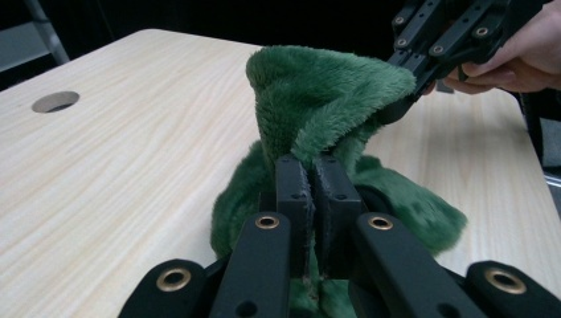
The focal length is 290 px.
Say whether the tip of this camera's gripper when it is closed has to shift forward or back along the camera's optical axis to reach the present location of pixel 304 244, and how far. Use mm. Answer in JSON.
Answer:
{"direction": "back", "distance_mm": 33}

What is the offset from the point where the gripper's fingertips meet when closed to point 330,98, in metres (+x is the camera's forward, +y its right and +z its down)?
(0.012, 0.012, -0.034)

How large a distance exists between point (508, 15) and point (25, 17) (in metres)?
1.857

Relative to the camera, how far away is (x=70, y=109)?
1.088 ft

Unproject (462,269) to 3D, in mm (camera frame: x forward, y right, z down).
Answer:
(193, 123, 75)

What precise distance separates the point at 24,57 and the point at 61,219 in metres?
1.665

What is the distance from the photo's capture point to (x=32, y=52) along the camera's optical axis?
140.0 cm

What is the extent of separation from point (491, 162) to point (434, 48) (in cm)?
16.4

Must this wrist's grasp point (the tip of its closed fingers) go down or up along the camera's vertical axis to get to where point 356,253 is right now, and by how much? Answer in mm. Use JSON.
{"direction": "down", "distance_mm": 17}

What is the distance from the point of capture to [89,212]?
0.225 meters

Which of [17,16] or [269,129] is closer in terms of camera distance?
[269,129]

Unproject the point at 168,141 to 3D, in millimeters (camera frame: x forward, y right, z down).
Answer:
(291, -114, -18)

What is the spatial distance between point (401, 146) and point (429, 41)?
0.380ft

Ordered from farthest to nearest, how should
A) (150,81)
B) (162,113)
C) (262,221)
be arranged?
(150,81), (162,113), (262,221)

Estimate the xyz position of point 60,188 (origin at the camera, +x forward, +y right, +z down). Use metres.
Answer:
(0.244, -0.189, 0.025)

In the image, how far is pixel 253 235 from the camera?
0.066m

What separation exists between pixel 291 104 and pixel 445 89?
0.326m

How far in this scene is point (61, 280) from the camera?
186mm

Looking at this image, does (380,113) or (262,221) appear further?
(380,113)

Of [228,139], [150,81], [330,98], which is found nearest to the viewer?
[330,98]

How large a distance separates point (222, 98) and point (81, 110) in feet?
0.535

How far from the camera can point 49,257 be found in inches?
7.78

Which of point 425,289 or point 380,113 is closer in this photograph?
point 425,289

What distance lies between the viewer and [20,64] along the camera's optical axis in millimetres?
1390

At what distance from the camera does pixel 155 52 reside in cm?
44.9

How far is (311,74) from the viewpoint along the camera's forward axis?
4.81 inches

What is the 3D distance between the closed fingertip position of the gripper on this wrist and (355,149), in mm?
33
